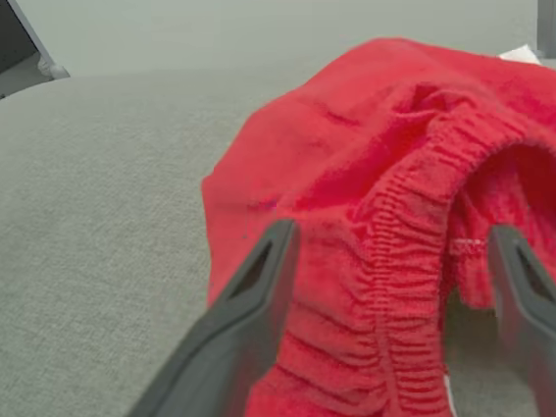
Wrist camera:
Question: checking depth order, point 243,188 or the elastic waistband at 403,302 nearer the camera? Reply in plain English.
Answer: The closer one is the elastic waistband at 403,302.

Question: Is point 152,100 less than 0.85 m out from the lens? (yes/no)
Answer: Yes.

Question: Can you estimate how far the elastic waistband at 403,302 is from point 243,188? A rough figure will do. Reply in plain English.
Answer: It comes to 0.10 m.

Question: I'd like to know which is nearer the camera: point 486,391 or point 411,378. Reply in plain English.
Answer: Pretty sure it's point 411,378.

Question: Find the distance between point 49,297 and the camera. A rough figure will do. Reply in plain English.
Answer: Approximately 0.28 m.

Question: depth of point 455,11
A rough figure will do. Reply in plain English.
Answer: 0.61 m, roughly.

Question: How far into the scene is point 164,219, counting from the camera? A rough figure will do. Reply in plain English.
Answer: About 0.30 m.

Question: How far apart, point to point, are point 164,219 and point 49,297? A rough figure will do. Reply in plain English.
Answer: I'd say 0.07 m.

